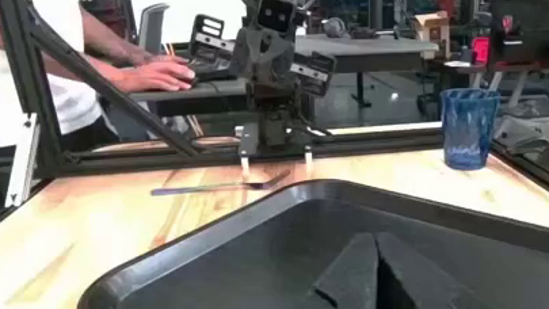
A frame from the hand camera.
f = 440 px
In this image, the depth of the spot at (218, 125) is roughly 1.120 meters.
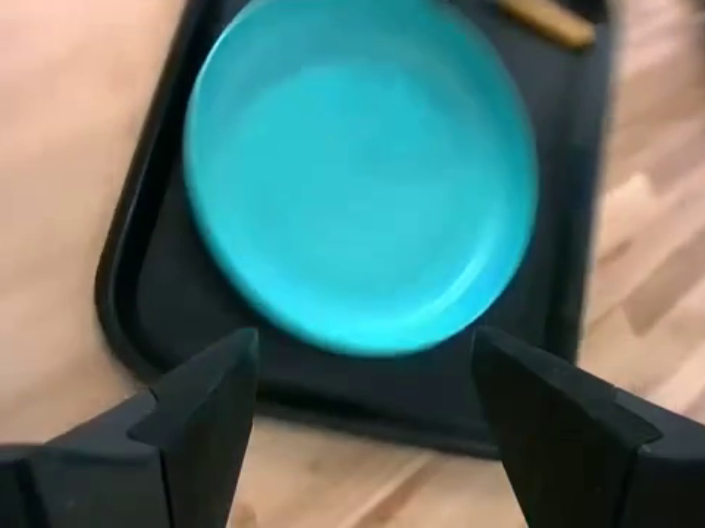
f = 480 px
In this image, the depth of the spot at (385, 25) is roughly 0.342 meters.
